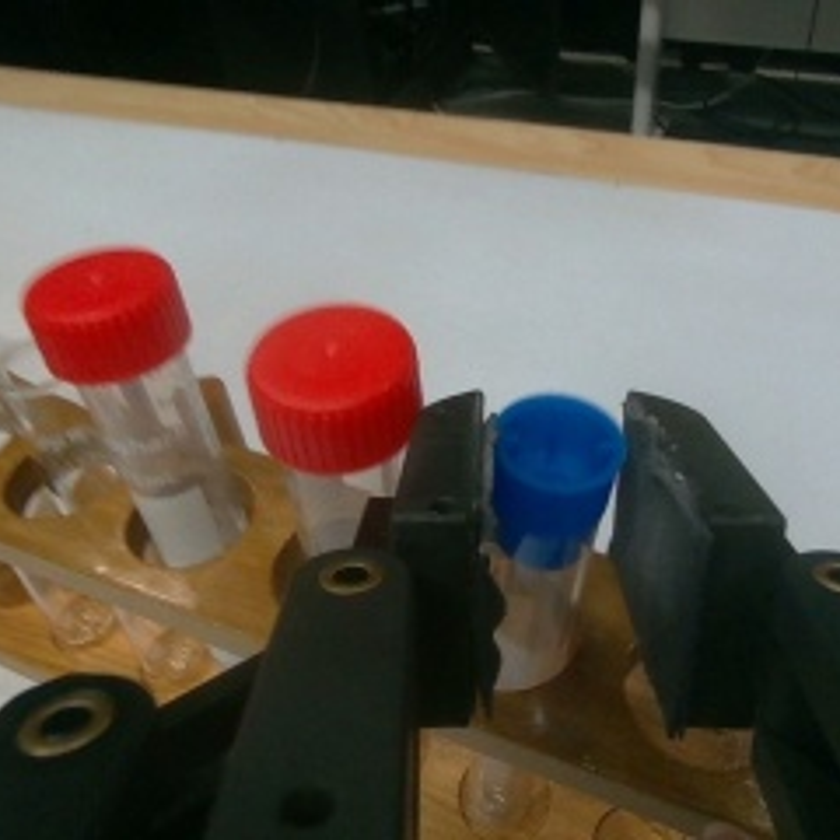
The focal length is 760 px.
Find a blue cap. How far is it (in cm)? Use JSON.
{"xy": [558, 442], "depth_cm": 8.5}
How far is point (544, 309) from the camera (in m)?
0.312
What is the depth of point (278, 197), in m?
0.393
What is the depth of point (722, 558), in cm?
7.1
